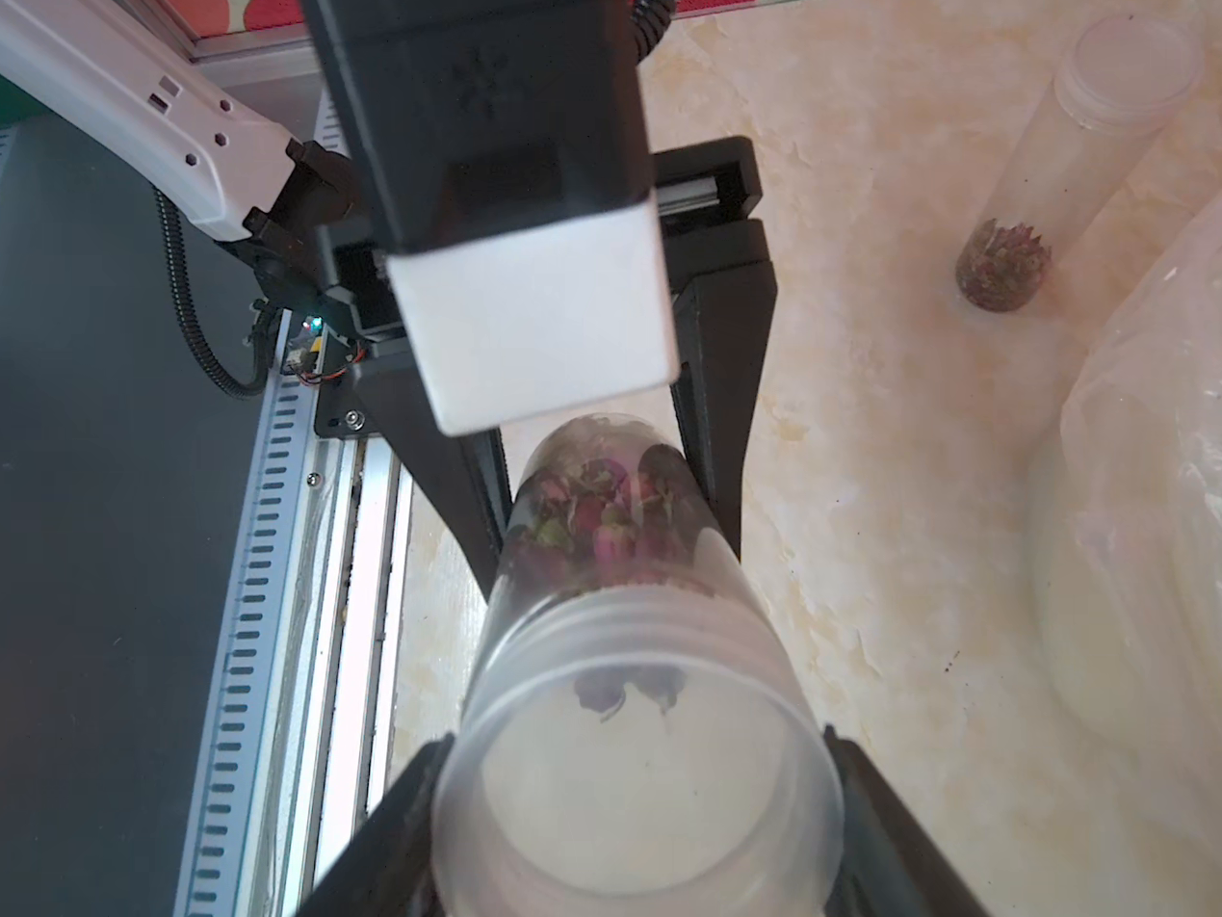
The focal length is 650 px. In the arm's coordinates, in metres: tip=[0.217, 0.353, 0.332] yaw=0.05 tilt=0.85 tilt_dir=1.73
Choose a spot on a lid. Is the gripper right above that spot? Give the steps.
Lid: at (1131, 68)
Going straight down, the gripper lands at: (694, 716)
Offset right in the image ~ 0.208 m
Offset up in the image ~ 0.259 m
Image right, in the arm's axes = (cos(yaw), sin(yaw)) = (cos(0.05), sin(0.05)) = (0.999, 0.050)
Image up, in the arm's axes = (-sin(yaw), cos(yaw)) = (-0.050, 0.999)
Move = offset right * image right + offset up * image up = 0.208 * (0.999, 0.050) + 0.259 * (-0.050, 0.999) = (0.195, 0.269) m
Target = tip + move = (0.217, 0.353) + (0.195, 0.269) = (0.412, 0.622) m
Length of the move = sqrt(0.195**2 + 0.269**2) = 0.332 m
Lined up (within 0.02 m)? 0.332 >= 0.02, so no
